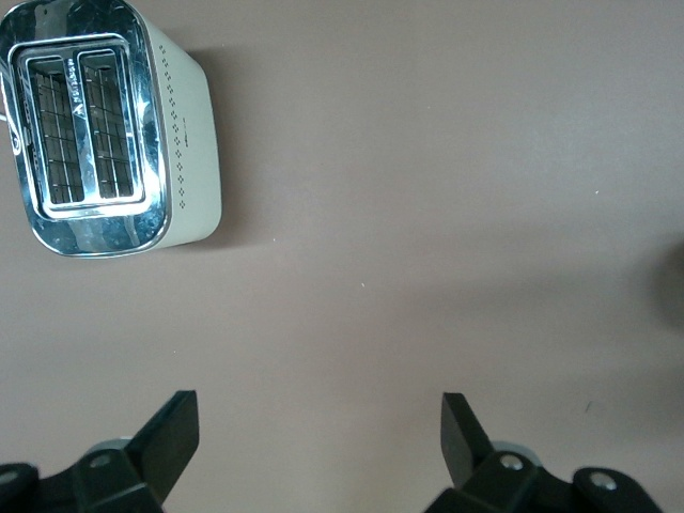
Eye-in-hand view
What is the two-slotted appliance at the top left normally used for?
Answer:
It is used to toast slices of bread.
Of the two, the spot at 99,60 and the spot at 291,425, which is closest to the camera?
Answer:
The spot at 99,60
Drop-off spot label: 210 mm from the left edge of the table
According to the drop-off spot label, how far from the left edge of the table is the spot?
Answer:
210 mm
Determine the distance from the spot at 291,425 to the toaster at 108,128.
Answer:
0.460 m
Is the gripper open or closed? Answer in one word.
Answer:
Open
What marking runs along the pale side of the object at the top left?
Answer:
Small dark dots or diamonds
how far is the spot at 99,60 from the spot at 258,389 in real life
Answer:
0.455 m
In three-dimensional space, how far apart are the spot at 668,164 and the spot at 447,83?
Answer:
0.314 m
